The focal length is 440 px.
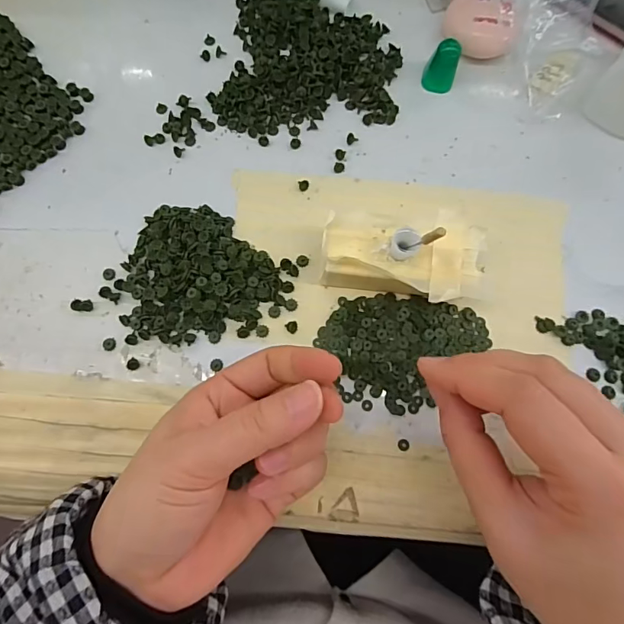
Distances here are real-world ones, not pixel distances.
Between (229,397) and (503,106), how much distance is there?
0.25 meters

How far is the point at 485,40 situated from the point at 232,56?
165mm

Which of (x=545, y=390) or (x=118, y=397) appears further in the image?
(x=118, y=397)

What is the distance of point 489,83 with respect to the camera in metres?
0.28

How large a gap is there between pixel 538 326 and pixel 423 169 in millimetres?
115

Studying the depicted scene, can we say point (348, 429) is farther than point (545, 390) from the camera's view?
Yes

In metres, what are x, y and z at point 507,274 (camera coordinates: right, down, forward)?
(0.114, -0.024, 0.265)

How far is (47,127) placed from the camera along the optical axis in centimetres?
27.2

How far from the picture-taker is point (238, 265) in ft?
0.82

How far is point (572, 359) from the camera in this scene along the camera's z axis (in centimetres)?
25.8

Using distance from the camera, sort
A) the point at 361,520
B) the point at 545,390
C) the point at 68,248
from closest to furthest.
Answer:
the point at 545,390, the point at 361,520, the point at 68,248

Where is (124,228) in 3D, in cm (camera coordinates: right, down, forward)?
(-11.7, -5.3, 26.6)

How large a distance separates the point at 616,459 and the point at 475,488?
0.177 ft

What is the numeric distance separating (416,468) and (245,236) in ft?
0.53

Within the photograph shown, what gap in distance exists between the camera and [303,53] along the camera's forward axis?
0.28 m

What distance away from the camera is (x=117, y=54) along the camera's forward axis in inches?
11.29

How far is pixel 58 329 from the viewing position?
0.836 ft

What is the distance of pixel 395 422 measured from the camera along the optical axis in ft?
0.82

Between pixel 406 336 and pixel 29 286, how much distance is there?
0.23m

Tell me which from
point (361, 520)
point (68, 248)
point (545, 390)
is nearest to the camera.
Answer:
point (545, 390)

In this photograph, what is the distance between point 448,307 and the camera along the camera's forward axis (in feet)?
0.85

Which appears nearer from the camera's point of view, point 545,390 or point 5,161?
point 545,390

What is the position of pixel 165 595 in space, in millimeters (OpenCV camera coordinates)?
(-59, 112, 185)
